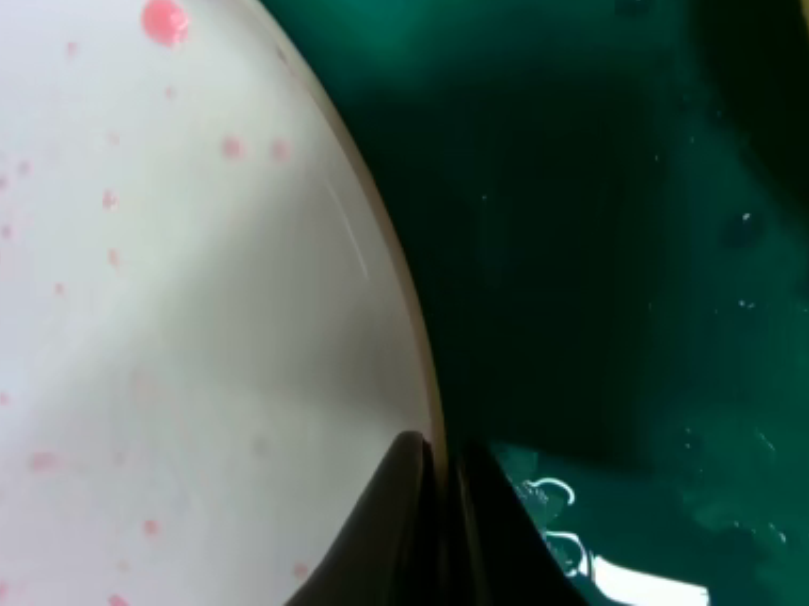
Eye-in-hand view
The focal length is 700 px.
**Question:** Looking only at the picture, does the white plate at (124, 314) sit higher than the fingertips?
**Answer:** yes

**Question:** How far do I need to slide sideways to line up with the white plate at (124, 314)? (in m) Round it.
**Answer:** 0.05 m left

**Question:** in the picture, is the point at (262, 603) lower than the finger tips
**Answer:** yes

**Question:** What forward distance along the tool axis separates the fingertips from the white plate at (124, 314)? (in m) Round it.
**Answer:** 0.03 m

